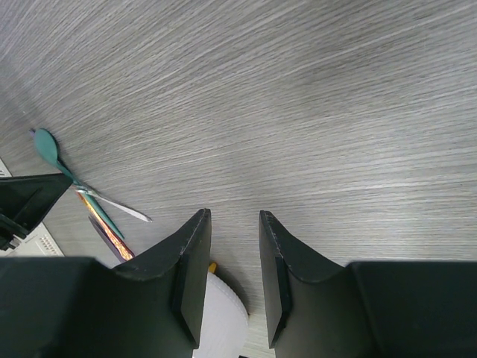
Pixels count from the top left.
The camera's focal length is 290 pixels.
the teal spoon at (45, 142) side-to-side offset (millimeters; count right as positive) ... -232
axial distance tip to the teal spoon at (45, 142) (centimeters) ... 17
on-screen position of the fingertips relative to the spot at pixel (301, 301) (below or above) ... above
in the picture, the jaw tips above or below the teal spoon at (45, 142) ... below
